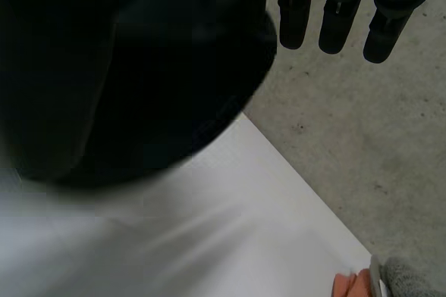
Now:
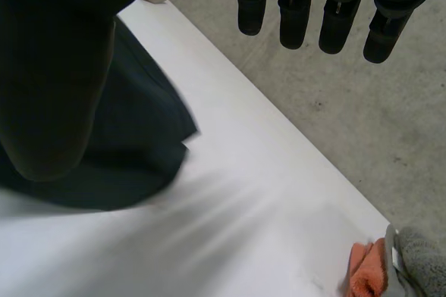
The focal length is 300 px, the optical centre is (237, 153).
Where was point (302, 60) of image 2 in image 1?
[285, 82]
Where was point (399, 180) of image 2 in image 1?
[379, 208]
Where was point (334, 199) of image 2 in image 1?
[314, 226]
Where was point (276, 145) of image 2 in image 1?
[256, 166]
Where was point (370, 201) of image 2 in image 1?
[350, 230]
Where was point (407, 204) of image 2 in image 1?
[387, 233]
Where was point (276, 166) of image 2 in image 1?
[256, 187]
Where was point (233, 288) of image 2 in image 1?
out of view
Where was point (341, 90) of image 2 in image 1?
[323, 114]
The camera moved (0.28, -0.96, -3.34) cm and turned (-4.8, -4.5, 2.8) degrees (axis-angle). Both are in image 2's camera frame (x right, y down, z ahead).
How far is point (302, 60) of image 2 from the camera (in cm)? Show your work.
In image 1: (285, 82)
Lens distortion: small
Without the rotation = (285, 82) rotated by (4.8, 4.5, -2.8) degrees = (307, 51)
Parallax in y = 51 - 60 = -9 px, too small to triangulate
Estimated depth ~ 68.1 cm
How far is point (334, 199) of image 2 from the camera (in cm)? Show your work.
In image 1: (314, 226)
Lens distortion: small
Without the rotation = (314, 226) rotated by (4.8, 4.5, -2.8) degrees = (341, 197)
Parallax in x = 341 - 334 = 7 px, too small to triangulate
Estimated depth ~ 53.9 cm
